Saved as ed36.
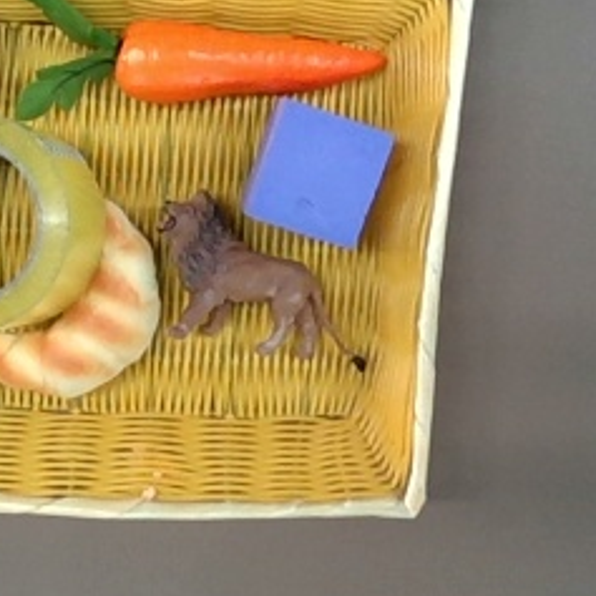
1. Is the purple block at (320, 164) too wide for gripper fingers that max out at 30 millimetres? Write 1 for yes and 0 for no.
1
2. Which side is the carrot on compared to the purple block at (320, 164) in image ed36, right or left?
Left.
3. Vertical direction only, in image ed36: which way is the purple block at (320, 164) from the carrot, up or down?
Down.
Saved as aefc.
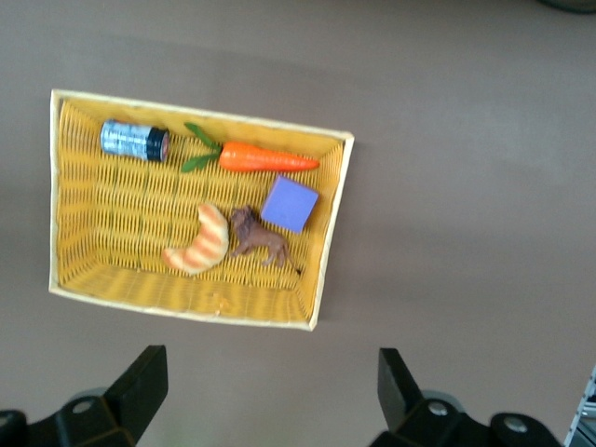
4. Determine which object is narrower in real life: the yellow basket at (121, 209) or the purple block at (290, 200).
The purple block.
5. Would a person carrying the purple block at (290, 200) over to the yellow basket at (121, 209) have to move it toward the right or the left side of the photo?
Left.
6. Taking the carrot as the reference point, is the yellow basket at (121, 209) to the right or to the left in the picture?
Left.
